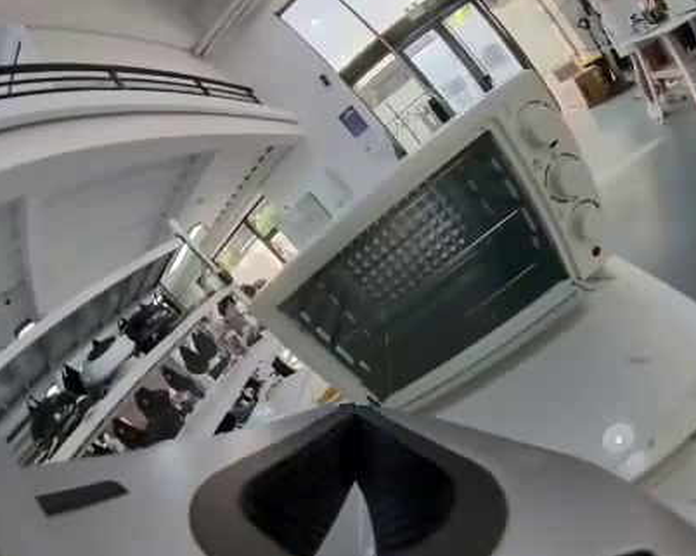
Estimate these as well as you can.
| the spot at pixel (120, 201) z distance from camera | 2198 mm |
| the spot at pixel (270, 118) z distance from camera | 3352 mm |
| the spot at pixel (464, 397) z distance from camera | 309 mm |
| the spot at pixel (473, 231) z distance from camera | 309 mm |
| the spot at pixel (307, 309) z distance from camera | 336 mm |
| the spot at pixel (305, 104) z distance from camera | 3755 mm |
